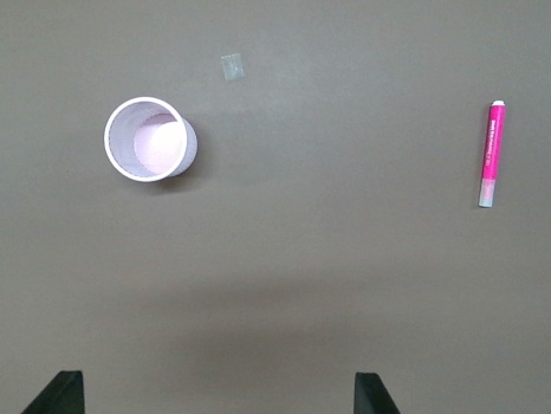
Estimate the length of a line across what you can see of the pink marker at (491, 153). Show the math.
Physical span ≈ 12.8 cm
Endpoints: (486, 205), (498, 101)
Span in pixels = √((498 - 486)² + (205 - 101)²) = 105 px
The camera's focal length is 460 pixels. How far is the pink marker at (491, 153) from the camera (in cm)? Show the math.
Distance = focal length × physical span / span in pixels = 460 × 12.8 / 105 = 56.1 cm
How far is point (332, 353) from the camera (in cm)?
60.4
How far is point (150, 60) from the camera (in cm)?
56.4
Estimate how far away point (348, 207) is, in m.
0.58
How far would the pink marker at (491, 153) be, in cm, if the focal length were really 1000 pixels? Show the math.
Distance = focal length × physical span / span in pixels = 1000 × 12.8 / 105 = 121.9 cm
